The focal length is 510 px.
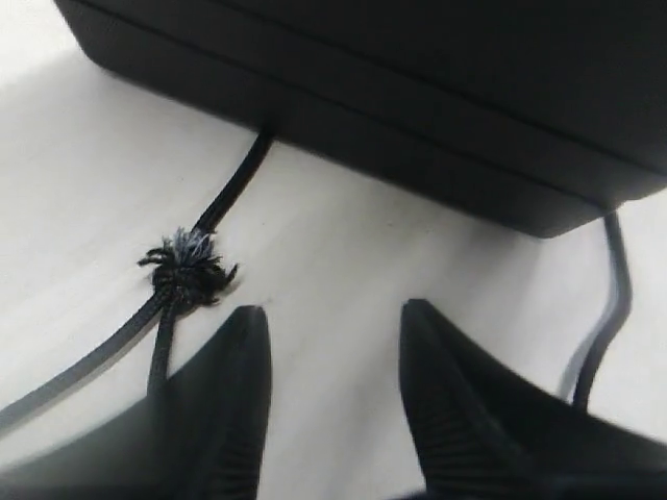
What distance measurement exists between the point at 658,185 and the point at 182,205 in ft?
0.661

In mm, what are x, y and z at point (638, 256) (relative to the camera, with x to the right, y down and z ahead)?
(172, 17, 291)

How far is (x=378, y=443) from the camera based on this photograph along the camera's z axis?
0.209 meters

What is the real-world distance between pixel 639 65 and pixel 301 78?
0.122 meters

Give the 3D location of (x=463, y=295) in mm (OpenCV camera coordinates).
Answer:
(65, 34, 254)

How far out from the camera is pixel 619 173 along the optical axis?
192mm

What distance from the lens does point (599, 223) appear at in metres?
0.299

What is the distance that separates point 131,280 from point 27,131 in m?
0.100

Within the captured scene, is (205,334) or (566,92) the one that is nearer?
(566,92)

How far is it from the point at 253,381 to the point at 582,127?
14.3 cm

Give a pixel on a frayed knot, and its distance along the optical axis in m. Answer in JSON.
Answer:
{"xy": [189, 269], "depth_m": 0.230}

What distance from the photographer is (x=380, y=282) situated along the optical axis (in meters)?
0.249

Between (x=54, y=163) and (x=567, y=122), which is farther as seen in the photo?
(x=54, y=163)

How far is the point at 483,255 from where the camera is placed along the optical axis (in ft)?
0.881

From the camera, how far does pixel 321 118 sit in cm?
23.7

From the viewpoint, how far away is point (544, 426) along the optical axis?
6.4cm

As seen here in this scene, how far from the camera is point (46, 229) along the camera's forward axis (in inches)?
9.11
